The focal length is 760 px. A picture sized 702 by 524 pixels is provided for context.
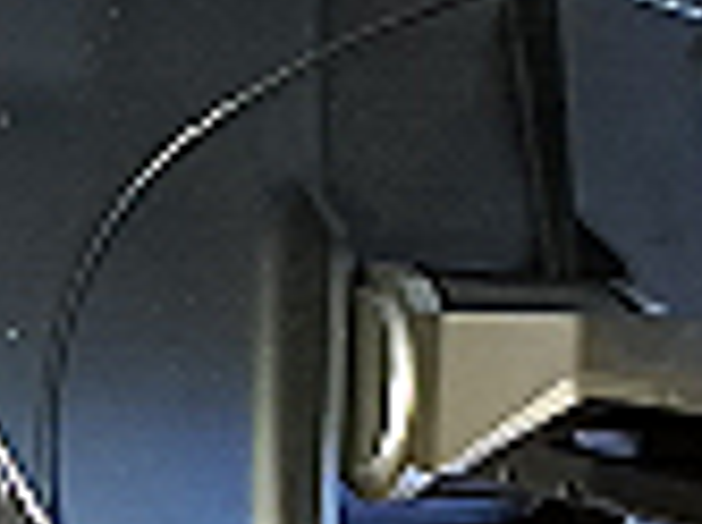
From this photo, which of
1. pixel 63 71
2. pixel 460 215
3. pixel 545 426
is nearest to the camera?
pixel 545 426

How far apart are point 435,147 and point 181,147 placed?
19.1cm

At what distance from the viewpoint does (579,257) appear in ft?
1.744

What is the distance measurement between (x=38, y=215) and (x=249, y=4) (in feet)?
0.590

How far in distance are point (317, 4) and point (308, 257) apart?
17.1 centimetres

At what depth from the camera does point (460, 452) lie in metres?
0.343

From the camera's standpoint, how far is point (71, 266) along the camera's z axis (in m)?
0.385

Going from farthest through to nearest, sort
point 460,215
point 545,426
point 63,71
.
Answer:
point 460,215
point 63,71
point 545,426

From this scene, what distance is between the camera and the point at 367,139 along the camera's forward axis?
512 millimetres

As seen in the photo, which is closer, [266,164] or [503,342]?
[503,342]

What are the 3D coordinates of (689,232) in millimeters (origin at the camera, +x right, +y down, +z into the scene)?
(257, -22, 581)

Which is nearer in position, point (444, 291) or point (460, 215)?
point (444, 291)

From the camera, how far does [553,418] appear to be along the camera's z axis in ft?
1.036

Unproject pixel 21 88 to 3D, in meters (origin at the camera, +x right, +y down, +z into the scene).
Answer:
(-0.170, -0.089, 0.392)

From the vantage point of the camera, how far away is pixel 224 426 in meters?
0.397

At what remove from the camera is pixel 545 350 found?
0.312 meters

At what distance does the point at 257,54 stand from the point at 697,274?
36.4cm

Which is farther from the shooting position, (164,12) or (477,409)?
(164,12)

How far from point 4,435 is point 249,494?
0.410 ft

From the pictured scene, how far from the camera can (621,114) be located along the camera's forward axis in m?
0.572

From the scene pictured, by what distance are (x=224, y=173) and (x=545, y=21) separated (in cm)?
28.8

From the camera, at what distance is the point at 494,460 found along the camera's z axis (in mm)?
337

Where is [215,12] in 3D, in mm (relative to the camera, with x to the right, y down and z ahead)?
(-79, -145, 448)
